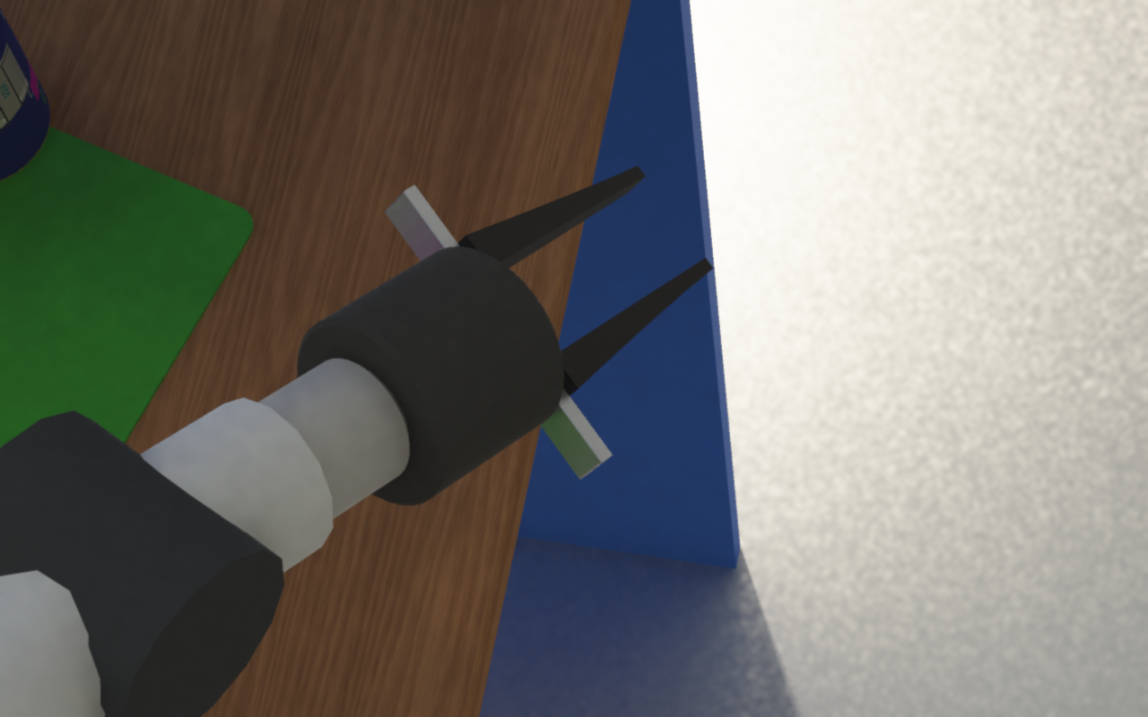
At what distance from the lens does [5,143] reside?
1.216 m

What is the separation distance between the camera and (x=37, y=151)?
4.071 ft

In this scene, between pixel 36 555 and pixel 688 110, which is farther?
pixel 688 110

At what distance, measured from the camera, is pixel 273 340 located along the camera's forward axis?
1197 mm

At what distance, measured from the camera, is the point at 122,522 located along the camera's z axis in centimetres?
80.8

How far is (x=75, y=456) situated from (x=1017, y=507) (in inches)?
55.44

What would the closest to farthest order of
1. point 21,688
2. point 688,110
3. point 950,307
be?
point 21,688
point 688,110
point 950,307

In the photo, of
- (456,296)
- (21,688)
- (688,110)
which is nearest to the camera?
(21,688)

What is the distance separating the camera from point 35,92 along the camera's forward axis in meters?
1.225

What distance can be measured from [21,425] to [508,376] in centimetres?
36.1

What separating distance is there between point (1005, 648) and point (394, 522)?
1.031m

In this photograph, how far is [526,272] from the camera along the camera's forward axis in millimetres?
1200

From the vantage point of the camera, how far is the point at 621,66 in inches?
57.20

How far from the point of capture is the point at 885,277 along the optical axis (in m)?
2.231

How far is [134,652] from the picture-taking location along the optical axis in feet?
2.602

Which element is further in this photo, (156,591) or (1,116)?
(1,116)

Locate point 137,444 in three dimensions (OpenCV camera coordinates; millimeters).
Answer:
(-192, 38, 1181)

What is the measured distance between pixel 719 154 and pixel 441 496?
117.4 centimetres

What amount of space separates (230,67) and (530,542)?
952mm

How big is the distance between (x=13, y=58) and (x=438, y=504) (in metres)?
0.275

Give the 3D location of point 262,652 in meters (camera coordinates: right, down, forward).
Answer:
(-0.132, 0.124, 1.135)

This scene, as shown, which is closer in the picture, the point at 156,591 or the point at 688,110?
the point at 156,591

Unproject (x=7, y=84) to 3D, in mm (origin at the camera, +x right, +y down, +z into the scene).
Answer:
(-251, -121, 1192)
